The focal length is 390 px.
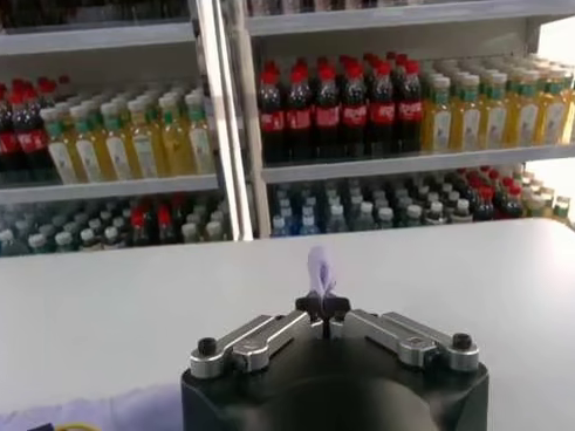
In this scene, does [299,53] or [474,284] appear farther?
[299,53]

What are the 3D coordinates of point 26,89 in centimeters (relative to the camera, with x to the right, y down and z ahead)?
(-70.4, -33.9, 109.2)

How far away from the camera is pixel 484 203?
1032 millimetres

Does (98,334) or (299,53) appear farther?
(299,53)

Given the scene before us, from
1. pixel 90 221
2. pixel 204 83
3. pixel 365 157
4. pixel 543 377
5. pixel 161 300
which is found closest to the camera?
pixel 543 377

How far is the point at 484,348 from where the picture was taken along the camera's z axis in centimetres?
31.0

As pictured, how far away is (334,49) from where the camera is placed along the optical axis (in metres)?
1.221

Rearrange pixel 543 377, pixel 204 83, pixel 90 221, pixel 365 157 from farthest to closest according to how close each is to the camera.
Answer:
pixel 90 221, pixel 365 157, pixel 204 83, pixel 543 377

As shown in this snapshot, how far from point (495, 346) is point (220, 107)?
0.716 metres

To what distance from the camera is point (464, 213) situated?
1.037 meters

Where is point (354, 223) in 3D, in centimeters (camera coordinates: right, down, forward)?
(18.7, 2.1, 107.5)

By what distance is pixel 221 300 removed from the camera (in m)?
0.405

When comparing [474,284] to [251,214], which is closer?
[474,284]

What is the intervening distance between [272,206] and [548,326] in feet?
3.106

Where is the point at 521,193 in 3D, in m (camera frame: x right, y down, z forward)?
(0.661, -0.061, 1.049)

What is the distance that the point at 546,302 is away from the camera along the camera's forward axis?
0.350 meters

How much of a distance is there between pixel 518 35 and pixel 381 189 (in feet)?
2.206

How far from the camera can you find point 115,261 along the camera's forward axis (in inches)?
19.71

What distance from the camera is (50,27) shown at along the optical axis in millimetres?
957

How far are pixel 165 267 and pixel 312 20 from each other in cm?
68.7

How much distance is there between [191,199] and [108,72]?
48.9cm

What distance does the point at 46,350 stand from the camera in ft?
1.198

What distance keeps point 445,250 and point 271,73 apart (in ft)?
2.253
